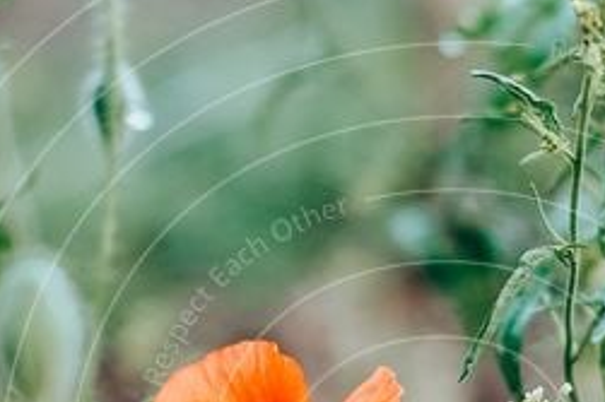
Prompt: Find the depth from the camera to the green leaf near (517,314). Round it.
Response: 23 inches

